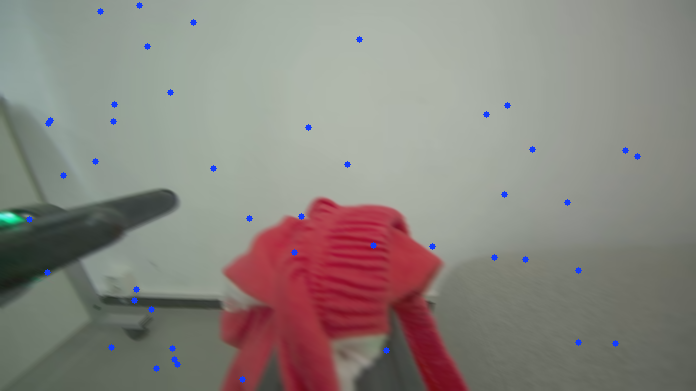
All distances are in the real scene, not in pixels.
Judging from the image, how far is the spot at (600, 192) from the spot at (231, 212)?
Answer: approx. 96.3 cm
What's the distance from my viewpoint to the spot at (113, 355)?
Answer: approx. 76.2 cm
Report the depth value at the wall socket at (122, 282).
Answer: approx. 88.1 cm
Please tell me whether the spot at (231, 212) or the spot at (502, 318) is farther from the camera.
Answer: the spot at (231, 212)
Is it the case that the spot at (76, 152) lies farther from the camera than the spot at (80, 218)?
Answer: yep
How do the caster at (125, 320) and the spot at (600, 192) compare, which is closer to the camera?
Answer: the spot at (600, 192)
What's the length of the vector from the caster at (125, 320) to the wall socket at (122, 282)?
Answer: approx. 15.4 cm
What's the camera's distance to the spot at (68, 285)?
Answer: approx. 73.5 cm
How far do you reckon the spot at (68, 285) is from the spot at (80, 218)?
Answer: approx. 96.0 cm
